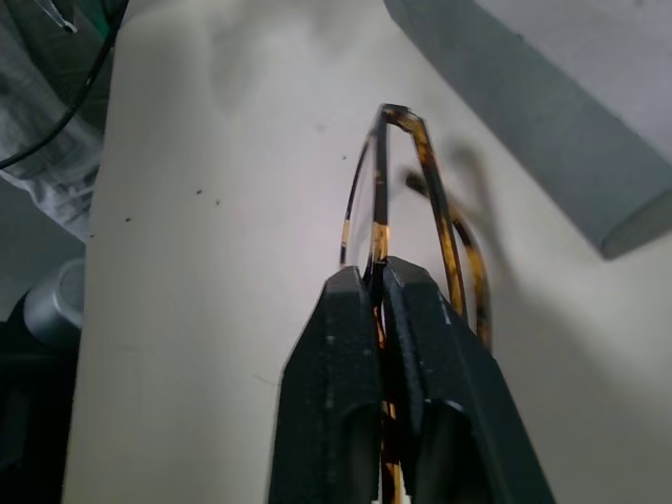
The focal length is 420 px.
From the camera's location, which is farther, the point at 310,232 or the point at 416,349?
the point at 310,232

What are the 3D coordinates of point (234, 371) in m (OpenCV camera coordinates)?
(-0.031, 0.038, 0.133)

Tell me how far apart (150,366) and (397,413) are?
10.7 centimetres

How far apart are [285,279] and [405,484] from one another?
0.087 metres

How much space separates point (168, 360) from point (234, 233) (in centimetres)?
5.3

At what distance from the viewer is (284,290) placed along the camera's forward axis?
0.143 m

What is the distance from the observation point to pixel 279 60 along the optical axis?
0.212 metres

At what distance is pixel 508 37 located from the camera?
4.98 inches

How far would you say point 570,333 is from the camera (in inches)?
4.29

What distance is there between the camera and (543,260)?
121 mm

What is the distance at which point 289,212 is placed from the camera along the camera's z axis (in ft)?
0.522

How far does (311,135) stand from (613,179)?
0.371 ft

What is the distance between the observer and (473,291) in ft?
0.399

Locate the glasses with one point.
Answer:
(380, 168)

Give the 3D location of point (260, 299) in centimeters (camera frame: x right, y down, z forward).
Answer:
(-2.5, 1.7, 14.4)

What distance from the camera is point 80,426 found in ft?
0.460

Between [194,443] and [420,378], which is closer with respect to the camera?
[420,378]

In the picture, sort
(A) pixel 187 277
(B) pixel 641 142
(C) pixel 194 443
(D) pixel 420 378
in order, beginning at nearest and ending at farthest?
(D) pixel 420 378, (B) pixel 641 142, (C) pixel 194 443, (A) pixel 187 277
